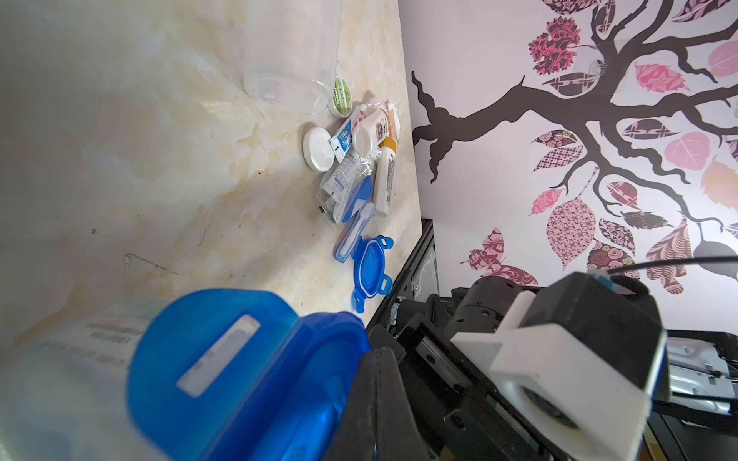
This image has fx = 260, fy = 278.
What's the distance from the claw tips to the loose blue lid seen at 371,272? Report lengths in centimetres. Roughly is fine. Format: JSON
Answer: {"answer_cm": 32}
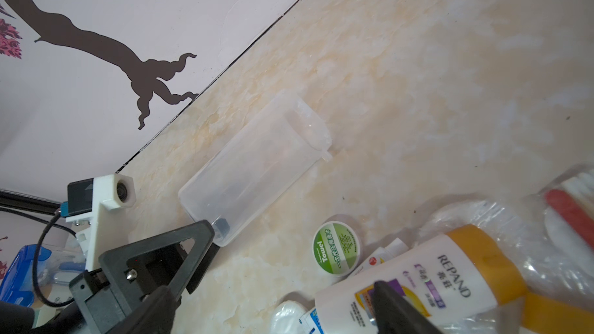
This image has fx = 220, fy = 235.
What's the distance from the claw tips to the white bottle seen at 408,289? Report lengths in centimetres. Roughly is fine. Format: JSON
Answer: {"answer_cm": 11}
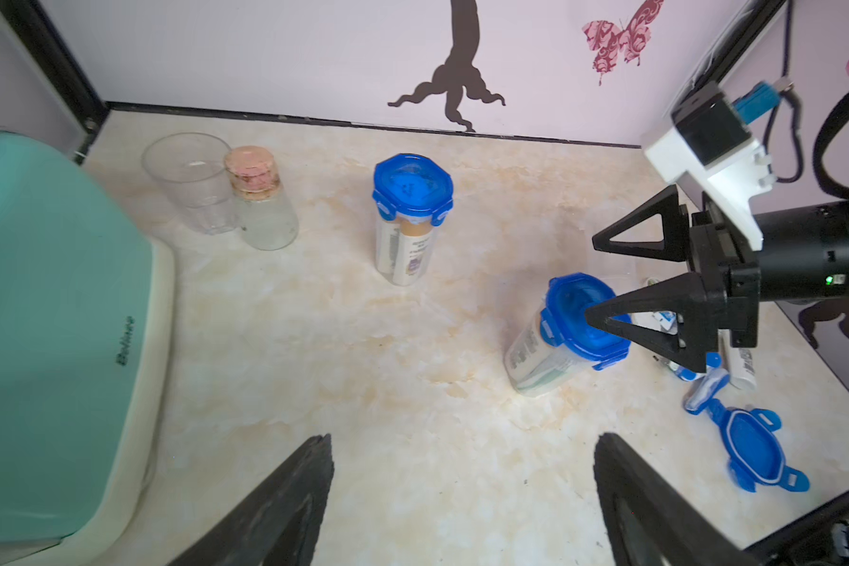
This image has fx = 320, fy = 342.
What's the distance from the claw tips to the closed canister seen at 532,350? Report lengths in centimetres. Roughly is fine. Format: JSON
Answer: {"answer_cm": 25}
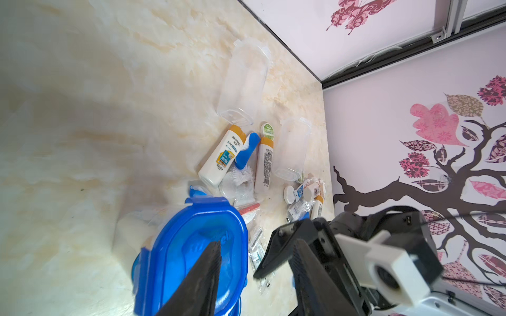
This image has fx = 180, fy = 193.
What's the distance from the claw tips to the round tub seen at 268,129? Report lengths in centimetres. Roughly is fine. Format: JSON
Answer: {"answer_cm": 36}
